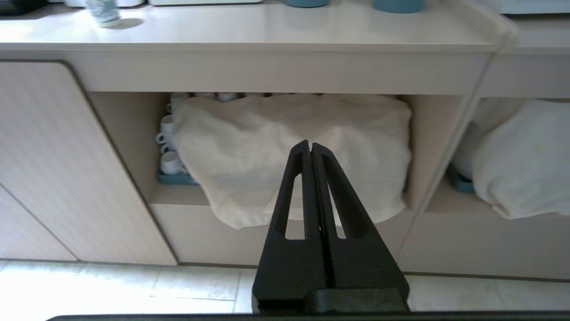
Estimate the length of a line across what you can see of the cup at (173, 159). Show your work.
True span ≈ 7.2 cm
Opposite edges: (173, 151), (173, 174)
Span in pixels = 174 − 151 = 23 px
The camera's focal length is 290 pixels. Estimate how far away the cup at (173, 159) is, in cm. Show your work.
Depth = focal length × true span / span in pixels = 290 × 7.2 / 23 = 90.8 cm
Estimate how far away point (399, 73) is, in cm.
56.1
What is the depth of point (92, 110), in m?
0.66
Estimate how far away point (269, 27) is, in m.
0.59
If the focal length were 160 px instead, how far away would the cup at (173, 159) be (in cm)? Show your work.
Depth = focal length × true span / span in pixels = 160 × 7.2 / 23 = 50.1 cm
